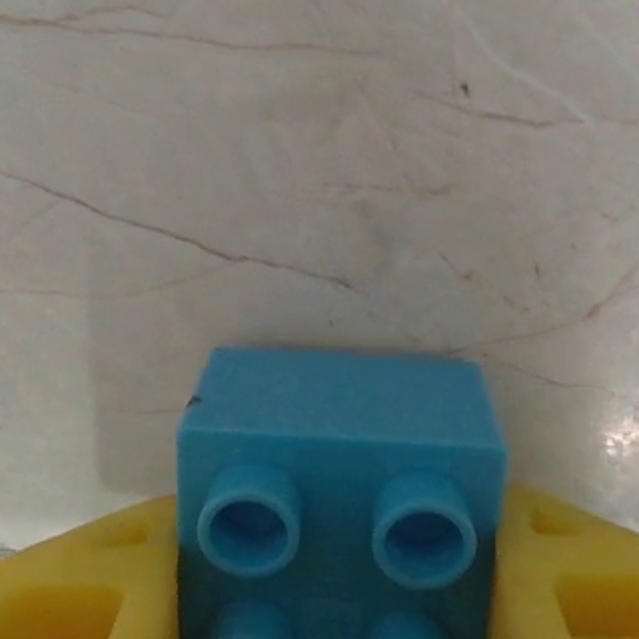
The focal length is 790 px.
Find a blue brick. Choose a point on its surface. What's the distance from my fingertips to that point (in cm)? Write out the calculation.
Where the fingertips would meet: at (330, 538), depth: about 9.3 cm
Blue brick: at (342, 474), depth: about 7.5 cm
Forward = object depth - fingertip depth = 7.5 - 9.3 = -1.8 cm
Right of the fingertips: about 0.1 cm
Down from the fingertips: about -1.3 cm
Straight-line distance = sqrt(forward^2 + right^2 + down^2) = sqrt((-1.8)^2 + 0.1^2 + (-1.3)^2) = 2.2 cm
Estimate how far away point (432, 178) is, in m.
0.089
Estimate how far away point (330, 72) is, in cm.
8.7
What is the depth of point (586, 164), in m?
0.087
